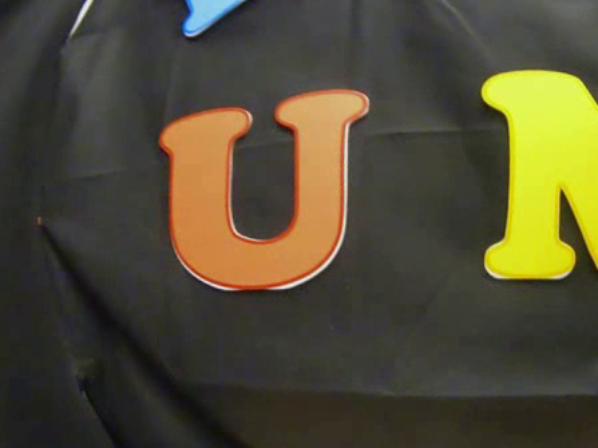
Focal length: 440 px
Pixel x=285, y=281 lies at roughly 20.4 inches from the camera.
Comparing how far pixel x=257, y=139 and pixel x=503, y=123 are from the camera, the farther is pixel x=257, y=139.
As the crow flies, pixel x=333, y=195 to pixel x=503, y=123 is 8.5 inches.
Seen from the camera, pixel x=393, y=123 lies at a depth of 18.9 inches.
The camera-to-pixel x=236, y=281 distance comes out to 21.2 inches.
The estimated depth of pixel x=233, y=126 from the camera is 21.1 inches.
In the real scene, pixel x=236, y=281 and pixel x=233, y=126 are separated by 8.7 inches, point to point.
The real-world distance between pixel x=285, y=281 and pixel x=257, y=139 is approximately 8.0 inches.
